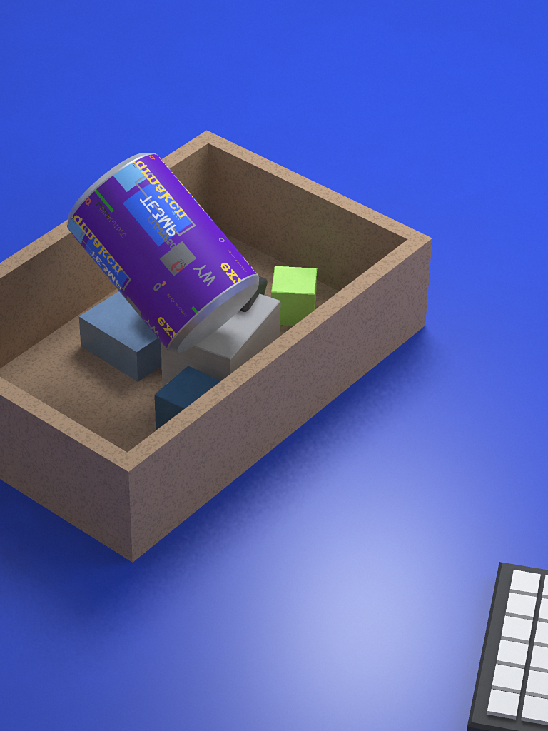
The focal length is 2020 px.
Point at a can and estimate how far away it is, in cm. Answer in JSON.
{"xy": [162, 251], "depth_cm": 124.0}
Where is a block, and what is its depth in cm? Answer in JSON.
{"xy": [295, 293], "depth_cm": 137.3}
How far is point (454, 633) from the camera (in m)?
1.179
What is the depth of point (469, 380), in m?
1.355
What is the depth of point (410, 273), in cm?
134.8
